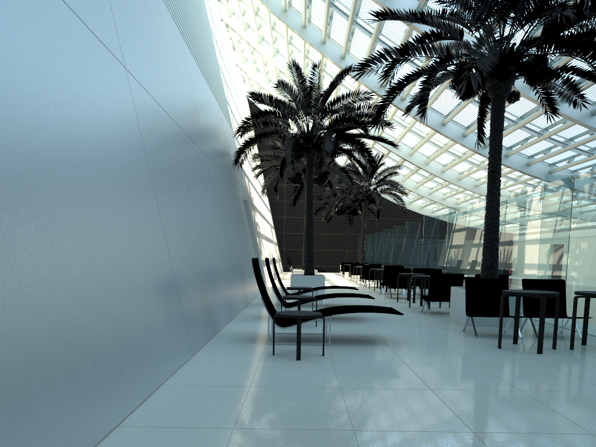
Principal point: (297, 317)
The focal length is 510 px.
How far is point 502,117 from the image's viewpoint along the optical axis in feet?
29.9

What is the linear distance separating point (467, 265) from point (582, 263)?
19.0 feet

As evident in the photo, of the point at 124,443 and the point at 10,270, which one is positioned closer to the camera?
the point at 10,270

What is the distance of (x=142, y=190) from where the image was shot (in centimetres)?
526

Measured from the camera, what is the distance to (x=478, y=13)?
8.10 metres

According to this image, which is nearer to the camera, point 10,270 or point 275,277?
point 10,270

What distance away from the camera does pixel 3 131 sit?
2.79m

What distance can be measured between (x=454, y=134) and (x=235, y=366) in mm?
18290

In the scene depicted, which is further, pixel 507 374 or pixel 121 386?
pixel 507 374

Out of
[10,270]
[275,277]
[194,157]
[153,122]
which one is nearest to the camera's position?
[10,270]

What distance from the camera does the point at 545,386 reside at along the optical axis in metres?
4.78

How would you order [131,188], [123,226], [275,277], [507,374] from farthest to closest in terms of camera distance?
[275,277]
[507,374]
[131,188]
[123,226]

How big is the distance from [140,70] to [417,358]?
488 centimetres

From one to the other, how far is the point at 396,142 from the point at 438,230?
33.6 ft

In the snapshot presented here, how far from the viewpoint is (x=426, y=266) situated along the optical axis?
17.4 meters

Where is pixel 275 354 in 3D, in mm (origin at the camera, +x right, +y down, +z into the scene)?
(-271, 444, 6126)

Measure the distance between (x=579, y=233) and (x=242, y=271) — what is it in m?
7.32

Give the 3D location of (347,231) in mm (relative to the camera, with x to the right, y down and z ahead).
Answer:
(3511, -6138, 36222)

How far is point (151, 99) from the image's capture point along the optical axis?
653 centimetres

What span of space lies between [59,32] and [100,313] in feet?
7.28

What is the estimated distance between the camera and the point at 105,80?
478 cm

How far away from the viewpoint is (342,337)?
7.55 m

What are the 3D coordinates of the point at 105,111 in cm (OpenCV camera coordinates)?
(-174, -187, 460)
